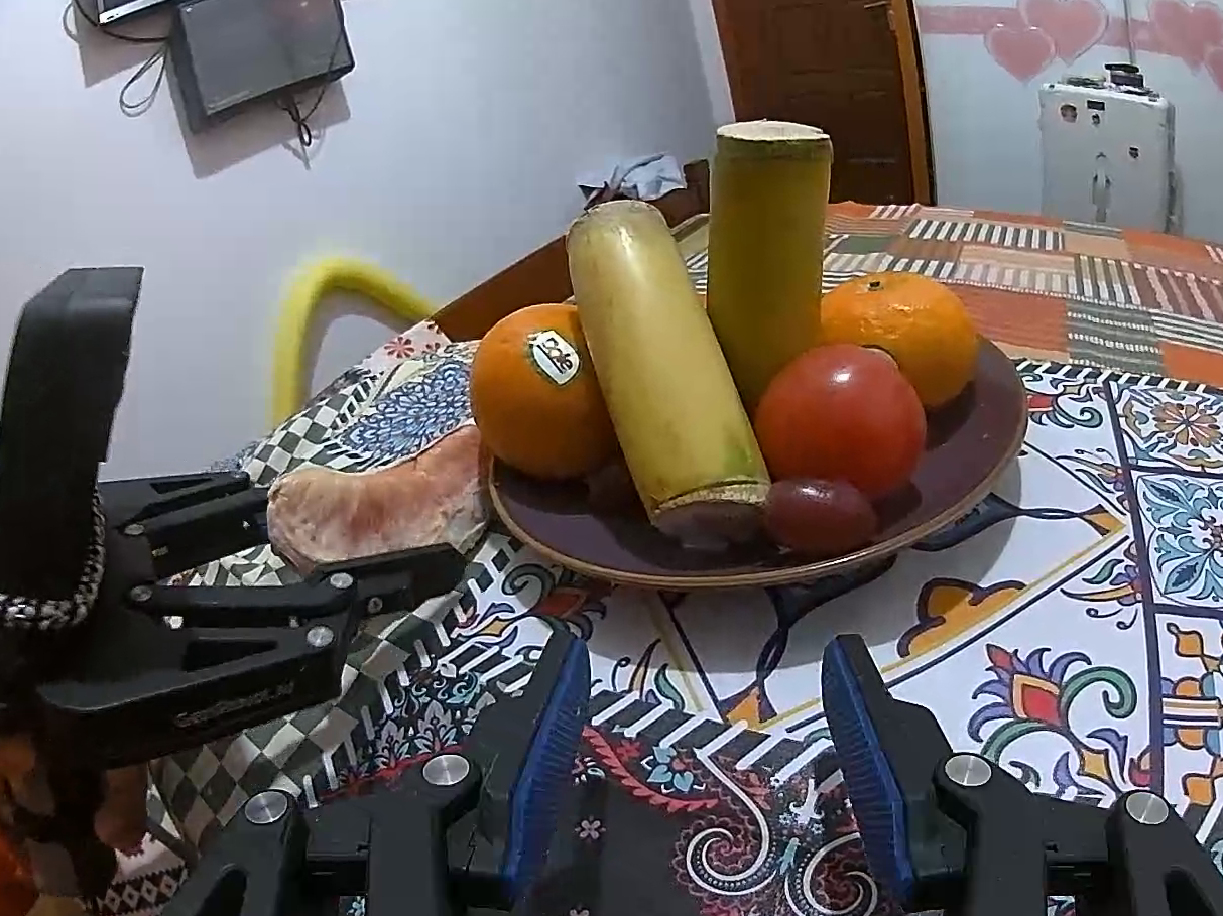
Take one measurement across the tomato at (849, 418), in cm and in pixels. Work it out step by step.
Real size ≈ 4.6 cm
Edge pixels: (762, 399), (925, 436)
Size in pixels = √((925 − 762)² + (436 − 399)²) = 167 px
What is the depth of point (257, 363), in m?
1.041
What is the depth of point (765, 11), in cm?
204.3
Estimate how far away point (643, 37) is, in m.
1.935
